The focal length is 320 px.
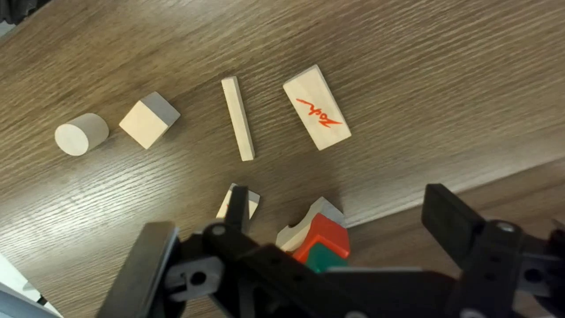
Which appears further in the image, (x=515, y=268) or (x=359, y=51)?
(x=359, y=51)

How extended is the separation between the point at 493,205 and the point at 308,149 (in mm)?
163

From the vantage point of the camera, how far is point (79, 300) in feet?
1.292

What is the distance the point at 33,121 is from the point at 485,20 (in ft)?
1.236

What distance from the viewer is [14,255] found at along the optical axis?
373 mm

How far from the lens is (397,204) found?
0.284 meters

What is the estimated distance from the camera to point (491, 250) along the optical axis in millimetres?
97

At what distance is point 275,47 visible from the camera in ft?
0.801

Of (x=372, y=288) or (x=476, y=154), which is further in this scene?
(x=476, y=154)

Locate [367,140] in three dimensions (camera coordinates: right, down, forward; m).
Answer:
(0.069, -0.016, 0.264)

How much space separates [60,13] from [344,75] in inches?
8.91

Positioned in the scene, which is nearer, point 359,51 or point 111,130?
point 359,51

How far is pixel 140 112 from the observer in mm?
248

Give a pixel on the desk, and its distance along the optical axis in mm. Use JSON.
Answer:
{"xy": [419, 97], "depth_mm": 246}

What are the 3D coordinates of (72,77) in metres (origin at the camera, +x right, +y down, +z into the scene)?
(-0.177, -0.070, 0.273)

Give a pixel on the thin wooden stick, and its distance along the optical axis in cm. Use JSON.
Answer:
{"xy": [238, 119], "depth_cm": 26.0}

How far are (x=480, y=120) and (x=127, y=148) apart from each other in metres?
0.296

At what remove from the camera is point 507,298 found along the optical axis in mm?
78

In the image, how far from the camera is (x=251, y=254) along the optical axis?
0.093m
